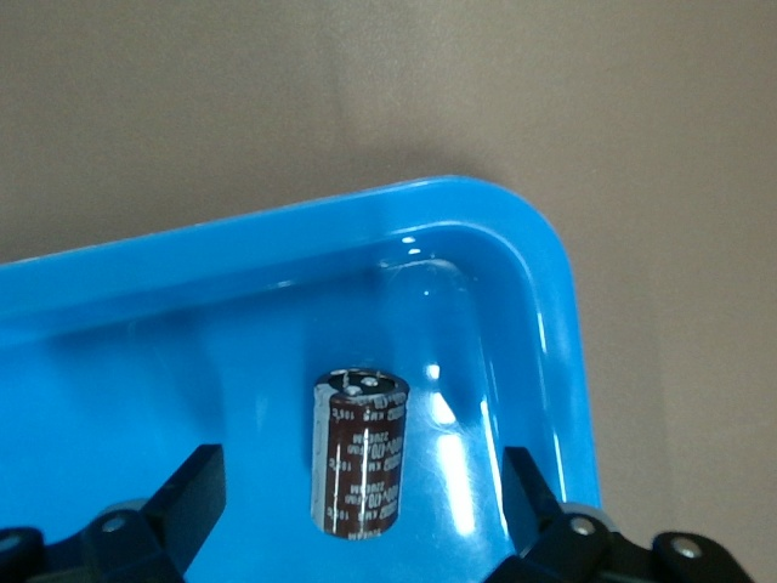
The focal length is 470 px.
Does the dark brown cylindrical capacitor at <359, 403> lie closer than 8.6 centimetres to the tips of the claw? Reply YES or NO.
YES.
